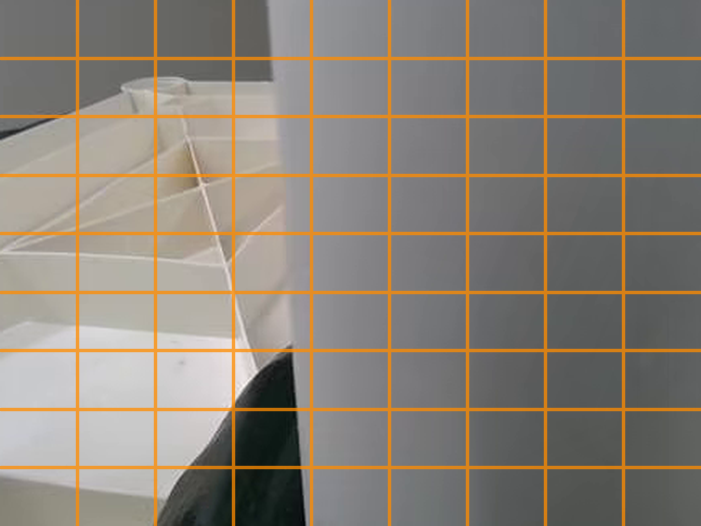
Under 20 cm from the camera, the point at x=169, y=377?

no

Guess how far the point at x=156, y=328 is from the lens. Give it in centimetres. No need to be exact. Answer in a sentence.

The distance from the camera to the point at x=156, y=328 is 29 cm.

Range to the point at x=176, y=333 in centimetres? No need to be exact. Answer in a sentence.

The depth of the point at x=176, y=333 is 29 cm.

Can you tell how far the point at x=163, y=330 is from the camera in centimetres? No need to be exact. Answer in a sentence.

Seen from the camera, the point at x=163, y=330 lies at a depth of 29 cm.

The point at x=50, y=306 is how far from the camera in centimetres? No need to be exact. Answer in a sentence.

The point at x=50, y=306 is at a depth of 30 cm.

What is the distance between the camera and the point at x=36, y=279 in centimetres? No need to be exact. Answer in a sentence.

The depth at the point at x=36, y=279 is 30 cm.

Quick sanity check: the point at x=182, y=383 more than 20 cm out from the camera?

yes

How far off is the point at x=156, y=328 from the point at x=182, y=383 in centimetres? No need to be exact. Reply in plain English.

Straight-line distance, the point at x=182, y=383 to the point at x=156, y=328: 4 cm.

